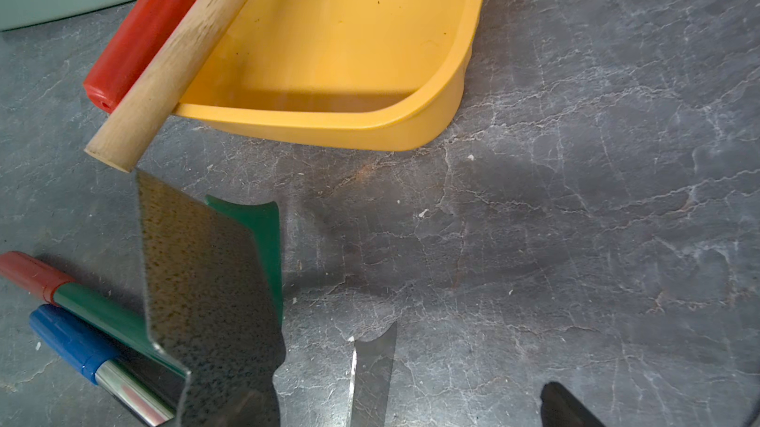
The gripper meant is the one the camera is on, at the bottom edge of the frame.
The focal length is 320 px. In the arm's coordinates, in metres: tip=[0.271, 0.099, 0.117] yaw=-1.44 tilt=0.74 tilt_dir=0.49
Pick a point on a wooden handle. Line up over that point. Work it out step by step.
Wooden handle: at (122, 138)
Where the gripper would land: (451, 362)
Offset right in the image ~ -0.171 m
Offset up in the image ~ 0.117 m
Image right, in the arm's axes = (cos(yaw), sin(yaw)) = (cos(-1.44), sin(-1.44)) = (0.130, -0.991)
Image up, in the arm's axes = (-sin(yaw), cos(yaw)) = (0.991, 0.130)
Move = offset right * image right + offset up * image up = -0.171 * (0.130, -0.991) + 0.117 * (0.991, 0.130) = (0.094, 0.185) m
Target = tip + move = (0.271, 0.099) + (0.094, 0.185) = (0.365, 0.284) m
Distance to move = sqrt(0.094**2 + 0.185**2) = 0.208 m
Lined up before the move (within 0.02 m)? 0.208 >= 0.02, so no
